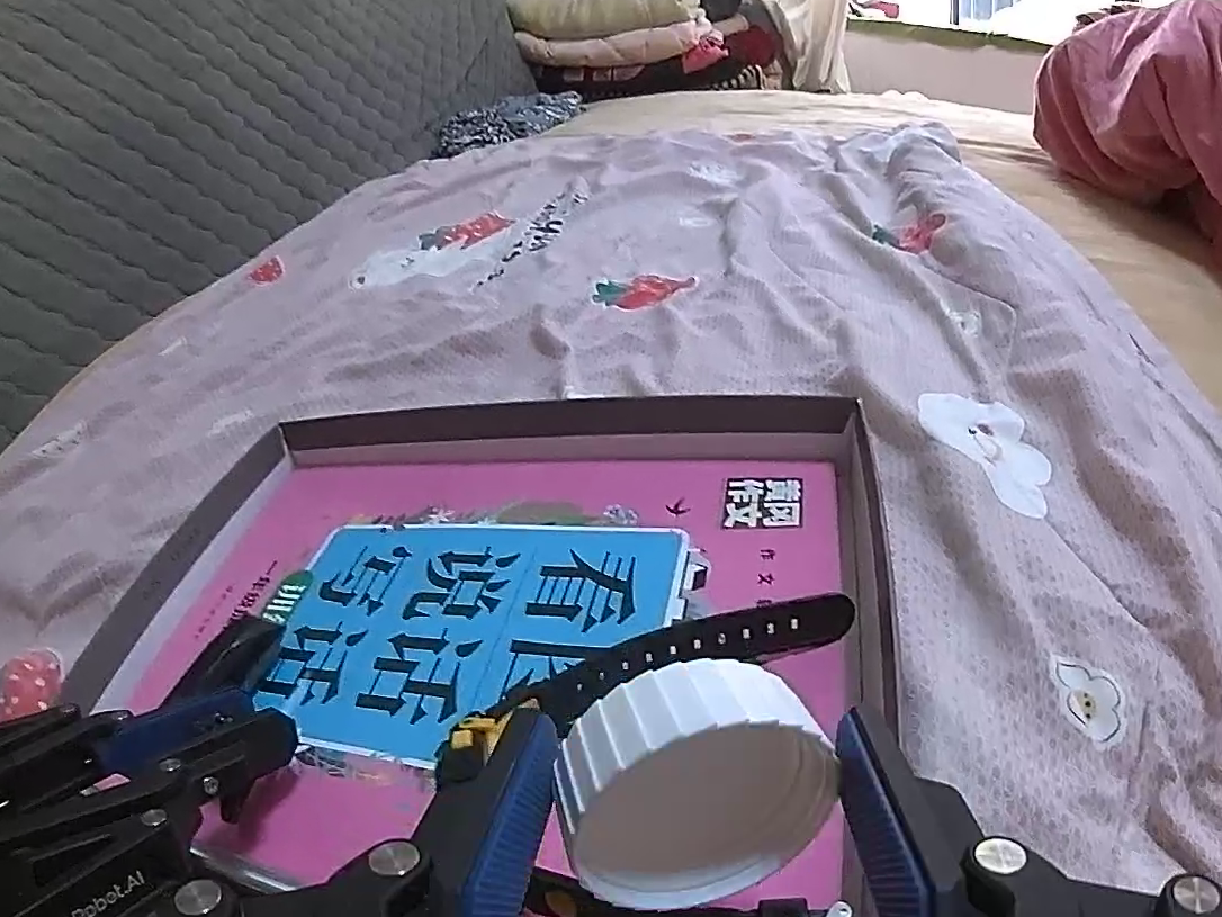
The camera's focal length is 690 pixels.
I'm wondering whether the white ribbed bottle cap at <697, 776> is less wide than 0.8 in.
Nope
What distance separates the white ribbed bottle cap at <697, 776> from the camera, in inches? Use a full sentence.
In this image, the depth of the white ribbed bottle cap at <697, 776> is roughly 4.3 in.
